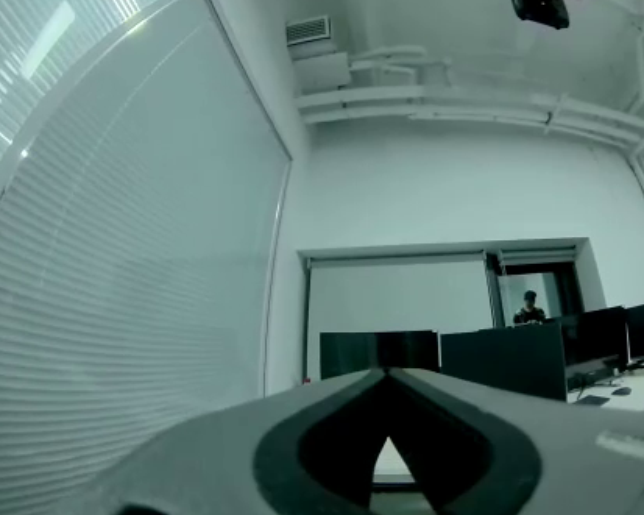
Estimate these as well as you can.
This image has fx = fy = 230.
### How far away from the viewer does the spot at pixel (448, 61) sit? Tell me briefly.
Around 1.28 m.

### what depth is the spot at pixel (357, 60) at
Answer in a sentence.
The camera is 1.51 m from the spot at pixel (357, 60).

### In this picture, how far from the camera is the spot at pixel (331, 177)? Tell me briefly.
Looks like 1.81 m.

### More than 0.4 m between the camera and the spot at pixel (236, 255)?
Yes

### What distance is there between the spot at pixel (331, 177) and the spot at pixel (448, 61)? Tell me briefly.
~1.29 m

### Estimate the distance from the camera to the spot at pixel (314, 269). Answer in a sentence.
The camera is 1.74 m from the spot at pixel (314, 269).

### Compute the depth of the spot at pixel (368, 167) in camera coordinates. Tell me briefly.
1.75 m from the camera.

